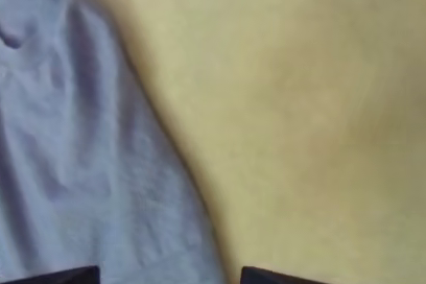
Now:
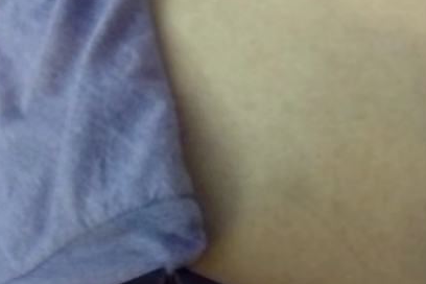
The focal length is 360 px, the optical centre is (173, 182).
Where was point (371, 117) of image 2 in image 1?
[321, 149]
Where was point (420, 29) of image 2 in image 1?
[352, 74]
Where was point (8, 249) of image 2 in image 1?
out of view
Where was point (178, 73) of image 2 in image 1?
[178, 138]
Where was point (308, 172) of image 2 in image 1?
[284, 194]
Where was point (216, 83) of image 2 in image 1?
[208, 141]
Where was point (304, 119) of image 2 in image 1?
[275, 158]
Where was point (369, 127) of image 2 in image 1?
[321, 157]
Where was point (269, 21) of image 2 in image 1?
[238, 88]
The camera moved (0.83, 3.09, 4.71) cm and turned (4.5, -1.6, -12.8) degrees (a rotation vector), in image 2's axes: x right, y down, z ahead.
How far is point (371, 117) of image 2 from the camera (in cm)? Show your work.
Same point in image 1: (321, 149)
Lens distortion: too large to triangulate
Depth by eye ~ 9.3 cm
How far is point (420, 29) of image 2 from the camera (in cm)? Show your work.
Same point in image 1: (352, 74)
Lens distortion: too large to triangulate
Depth by eye ~ 8.4 cm
